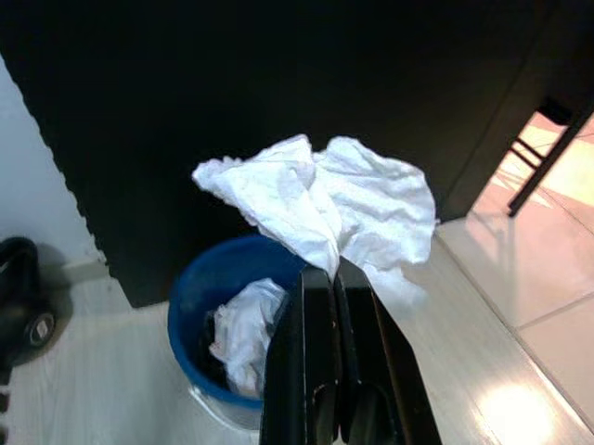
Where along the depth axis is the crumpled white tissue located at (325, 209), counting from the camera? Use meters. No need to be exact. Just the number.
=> 0.12
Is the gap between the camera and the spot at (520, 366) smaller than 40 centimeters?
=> No.
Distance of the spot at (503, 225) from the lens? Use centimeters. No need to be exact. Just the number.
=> 116
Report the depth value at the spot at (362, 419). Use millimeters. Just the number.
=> 69
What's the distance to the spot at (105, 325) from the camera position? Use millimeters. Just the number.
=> 810
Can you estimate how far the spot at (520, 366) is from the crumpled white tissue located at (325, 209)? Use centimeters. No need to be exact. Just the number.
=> 97
